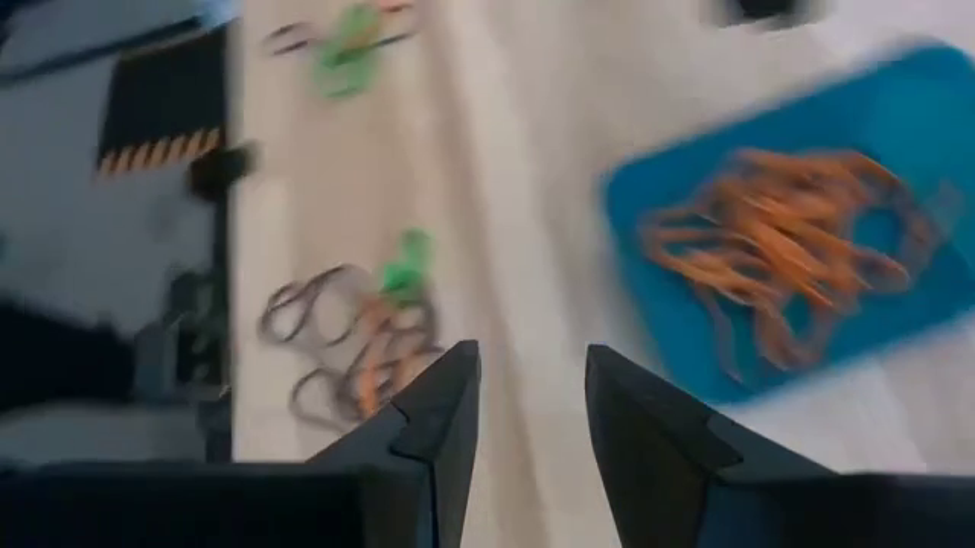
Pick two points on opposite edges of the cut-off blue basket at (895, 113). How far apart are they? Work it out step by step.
Real size ~ 13.3 cm
Edge pixels: (773, 110), (868, 349)
Apparent size = sqrt((868 - 773)**2 + (349 - 110)**2) = 257 px
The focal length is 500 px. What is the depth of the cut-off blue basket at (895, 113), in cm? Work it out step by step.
Depth = focal length * real size / apparent size = 500 * 13.3 / 257 = 25.9 cm
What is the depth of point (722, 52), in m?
0.331
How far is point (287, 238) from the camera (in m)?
0.350
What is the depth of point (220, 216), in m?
0.368
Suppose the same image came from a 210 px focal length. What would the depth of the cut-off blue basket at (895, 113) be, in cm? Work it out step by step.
Depth = focal length * real size / apparent size = 210 * 13.3 / 257 = 10.9 cm
